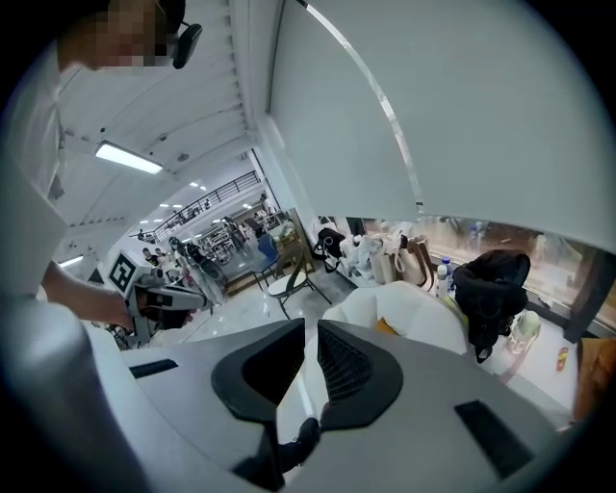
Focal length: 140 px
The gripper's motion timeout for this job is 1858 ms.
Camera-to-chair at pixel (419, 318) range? 47.4cm
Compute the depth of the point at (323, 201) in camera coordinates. 167.2cm
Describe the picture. A fisheye view past black gripper fingers shows a bright indoor space with chairs, bags and bottles by a window, and a person at the left holding a device.
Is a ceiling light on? Yes, it's lit.
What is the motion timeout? 1858 ms
